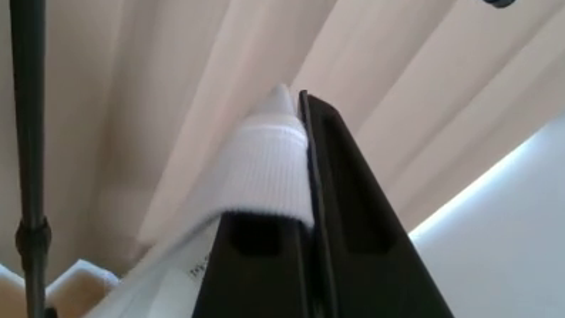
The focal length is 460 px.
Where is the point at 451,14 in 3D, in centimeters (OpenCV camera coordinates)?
(26.4, -22.6, 72.0)

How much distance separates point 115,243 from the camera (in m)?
1.154

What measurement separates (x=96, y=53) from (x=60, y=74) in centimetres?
6.7

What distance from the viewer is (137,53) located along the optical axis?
2.168 ft

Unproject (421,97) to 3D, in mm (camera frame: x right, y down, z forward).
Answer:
(264, -118, 885)

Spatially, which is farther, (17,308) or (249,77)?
(17,308)

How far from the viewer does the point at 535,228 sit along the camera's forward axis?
109.1 cm

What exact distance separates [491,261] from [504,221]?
0.111m

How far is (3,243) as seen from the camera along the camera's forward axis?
1074 mm

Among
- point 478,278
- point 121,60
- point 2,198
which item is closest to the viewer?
point 121,60

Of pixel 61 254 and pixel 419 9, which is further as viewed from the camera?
pixel 61 254

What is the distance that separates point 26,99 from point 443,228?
1.217 meters

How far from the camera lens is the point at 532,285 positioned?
1108 mm

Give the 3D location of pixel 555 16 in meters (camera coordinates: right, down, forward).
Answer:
(0.451, -0.236, 0.766)

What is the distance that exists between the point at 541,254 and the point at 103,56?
3.345ft

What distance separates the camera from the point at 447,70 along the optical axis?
0.831 m

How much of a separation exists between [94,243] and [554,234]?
106.9 cm

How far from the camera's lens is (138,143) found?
2.748 feet

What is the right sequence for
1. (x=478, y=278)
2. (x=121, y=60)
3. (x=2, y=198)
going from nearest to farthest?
(x=121, y=60)
(x=2, y=198)
(x=478, y=278)

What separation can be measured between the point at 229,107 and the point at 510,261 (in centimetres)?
80.6

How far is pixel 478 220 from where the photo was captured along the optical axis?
1224 millimetres

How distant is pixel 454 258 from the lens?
1.299m
